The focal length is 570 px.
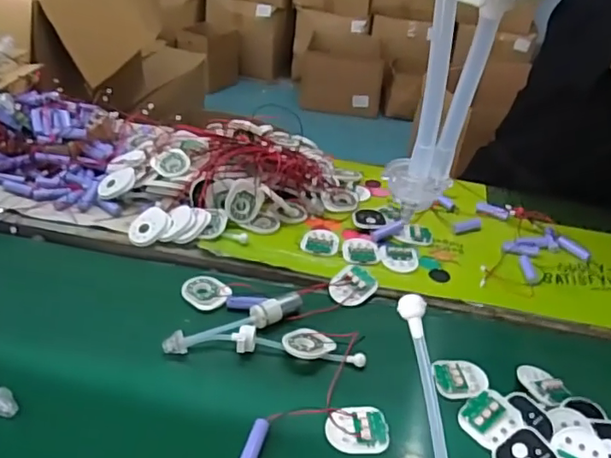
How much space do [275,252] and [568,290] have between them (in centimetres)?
39.2

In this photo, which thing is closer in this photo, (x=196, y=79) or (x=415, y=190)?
(x=415, y=190)

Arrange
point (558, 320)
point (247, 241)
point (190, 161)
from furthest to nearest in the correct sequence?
1. point (190, 161)
2. point (247, 241)
3. point (558, 320)

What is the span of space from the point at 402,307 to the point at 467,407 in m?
0.33

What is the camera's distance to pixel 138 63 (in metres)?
2.20

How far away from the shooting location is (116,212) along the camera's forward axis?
82.1 cm

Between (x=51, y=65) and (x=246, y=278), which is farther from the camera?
(x=51, y=65)

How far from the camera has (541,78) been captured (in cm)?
105.5

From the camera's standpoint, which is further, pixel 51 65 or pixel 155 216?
pixel 51 65

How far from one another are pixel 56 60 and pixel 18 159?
0.64m

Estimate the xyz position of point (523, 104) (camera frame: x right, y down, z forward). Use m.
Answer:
(0.422, -0.241, 1.100)

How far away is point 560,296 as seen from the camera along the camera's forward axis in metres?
0.75

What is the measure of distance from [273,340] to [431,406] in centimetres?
39.2

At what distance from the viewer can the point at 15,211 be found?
81.7 centimetres

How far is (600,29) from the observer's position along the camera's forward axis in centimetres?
91.9

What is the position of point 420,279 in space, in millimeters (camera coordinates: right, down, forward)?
(149, 66, 743)

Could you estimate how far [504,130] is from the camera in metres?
1.14

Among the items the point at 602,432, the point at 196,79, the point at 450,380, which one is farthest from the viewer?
the point at 196,79

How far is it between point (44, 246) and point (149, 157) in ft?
0.65

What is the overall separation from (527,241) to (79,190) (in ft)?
2.17

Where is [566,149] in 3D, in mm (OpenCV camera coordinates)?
(436, -134, 950)

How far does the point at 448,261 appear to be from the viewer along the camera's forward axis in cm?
78.0

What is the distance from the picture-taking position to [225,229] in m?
0.80
